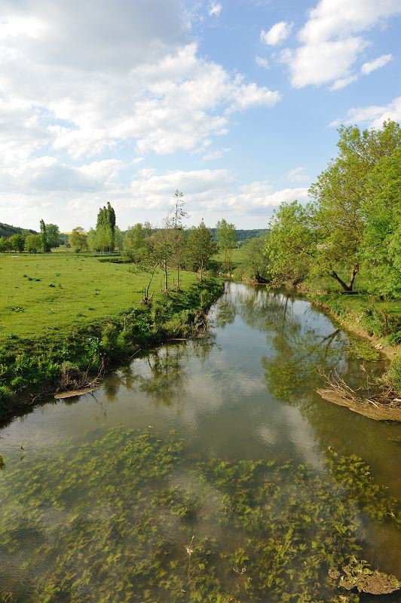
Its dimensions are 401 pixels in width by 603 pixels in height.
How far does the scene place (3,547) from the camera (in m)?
9.35

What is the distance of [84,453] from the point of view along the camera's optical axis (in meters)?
13.6

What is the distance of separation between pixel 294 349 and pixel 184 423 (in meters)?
16.2

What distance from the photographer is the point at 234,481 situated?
12070 mm

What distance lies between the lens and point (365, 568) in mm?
8836

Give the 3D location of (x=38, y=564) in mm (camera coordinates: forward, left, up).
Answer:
(8883, 4724, -7639)

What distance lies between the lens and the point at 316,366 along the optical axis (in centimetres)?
2436

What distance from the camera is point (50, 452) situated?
1373 cm

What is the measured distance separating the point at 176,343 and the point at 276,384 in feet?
38.5

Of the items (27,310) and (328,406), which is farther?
(27,310)

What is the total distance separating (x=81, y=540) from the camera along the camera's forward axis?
31.2ft

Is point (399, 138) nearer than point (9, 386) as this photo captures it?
No

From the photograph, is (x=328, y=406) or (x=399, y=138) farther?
(x=399, y=138)

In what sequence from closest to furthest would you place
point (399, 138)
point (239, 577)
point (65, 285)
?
point (239, 577) → point (399, 138) → point (65, 285)

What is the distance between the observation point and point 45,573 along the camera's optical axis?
8602mm

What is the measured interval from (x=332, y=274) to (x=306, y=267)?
365 cm

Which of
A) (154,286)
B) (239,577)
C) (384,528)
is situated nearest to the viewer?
(239,577)

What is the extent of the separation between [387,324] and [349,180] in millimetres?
18280

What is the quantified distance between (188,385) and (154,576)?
12381 millimetres

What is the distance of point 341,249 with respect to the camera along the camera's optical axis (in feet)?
124

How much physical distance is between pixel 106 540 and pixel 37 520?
2653 millimetres

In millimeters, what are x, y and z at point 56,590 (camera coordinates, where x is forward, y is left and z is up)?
(8188, 3849, -7749)

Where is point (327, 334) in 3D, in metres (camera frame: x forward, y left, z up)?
(33.72, -14.02, -3.62)
